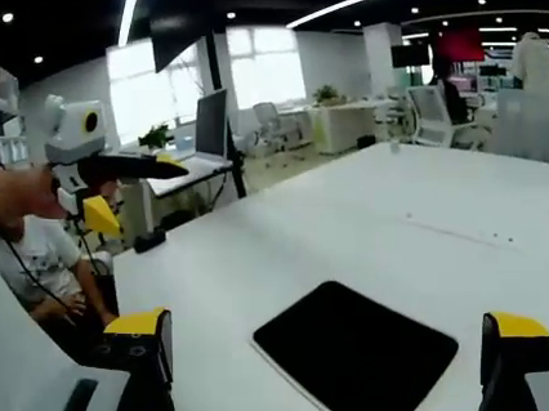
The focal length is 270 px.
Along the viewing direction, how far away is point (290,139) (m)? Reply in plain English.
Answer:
Point (290,139) is at a depth of 4.66 m.
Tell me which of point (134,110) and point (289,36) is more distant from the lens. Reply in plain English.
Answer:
Comparing point (134,110) with point (289,36), the object at greater depth is point (289,36).
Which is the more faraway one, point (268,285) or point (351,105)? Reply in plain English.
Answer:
Measured from the camera, the farther of point (268,285) and point (351,105) is point (351,105).
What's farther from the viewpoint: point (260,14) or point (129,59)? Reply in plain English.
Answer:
Measured from the camera, the farther of point (260,14) and point (129,59) is point (260,14).
